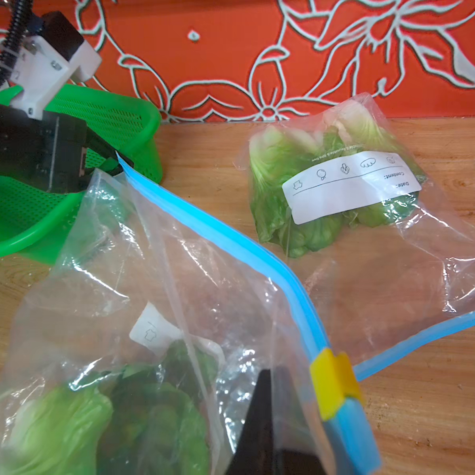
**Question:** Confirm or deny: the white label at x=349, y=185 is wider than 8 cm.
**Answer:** no

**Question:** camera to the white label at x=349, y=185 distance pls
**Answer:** 28.6 cm

